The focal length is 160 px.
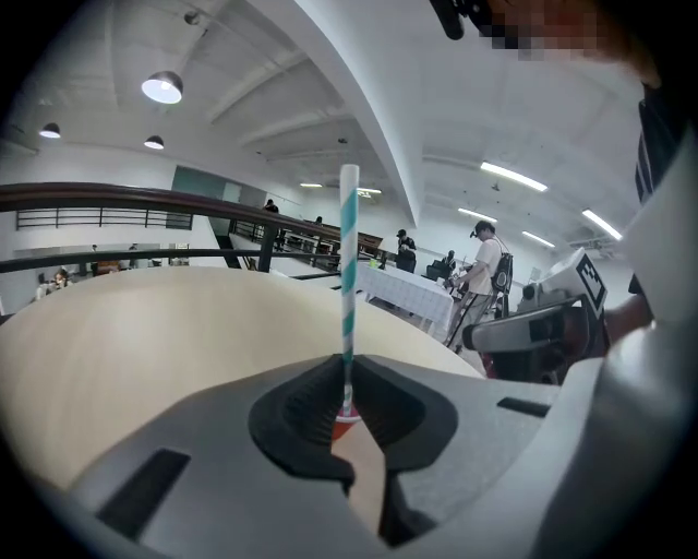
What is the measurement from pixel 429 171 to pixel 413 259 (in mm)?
2706

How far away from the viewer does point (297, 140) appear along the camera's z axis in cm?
379.6

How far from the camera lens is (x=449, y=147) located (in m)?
2.65

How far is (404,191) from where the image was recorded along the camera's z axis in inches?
110.83

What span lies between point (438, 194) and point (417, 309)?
520.9 cm

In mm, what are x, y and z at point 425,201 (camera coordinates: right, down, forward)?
(2840, -2752, 5392)

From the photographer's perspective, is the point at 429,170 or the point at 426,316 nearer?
the point at 426,316

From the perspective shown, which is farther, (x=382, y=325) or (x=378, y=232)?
(x=378, y=232)

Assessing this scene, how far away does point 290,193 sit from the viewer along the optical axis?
626.8 cm

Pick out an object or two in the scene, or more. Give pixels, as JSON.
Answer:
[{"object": "hall", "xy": [484, 273]}, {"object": "red cup", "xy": [345, 417]}, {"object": "teal-and-white striped straw", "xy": [347, 262]}]

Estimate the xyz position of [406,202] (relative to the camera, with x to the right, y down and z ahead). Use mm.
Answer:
(1301, -1662, 3396)

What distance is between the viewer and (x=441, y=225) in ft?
17.68

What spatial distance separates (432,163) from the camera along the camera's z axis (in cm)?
330.7

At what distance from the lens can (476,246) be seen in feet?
16.64

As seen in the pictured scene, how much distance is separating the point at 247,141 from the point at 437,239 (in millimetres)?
7455

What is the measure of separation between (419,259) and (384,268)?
187.39 inches

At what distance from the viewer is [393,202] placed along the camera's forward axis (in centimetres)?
568.8

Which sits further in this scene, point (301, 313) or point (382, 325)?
point (382, 325)
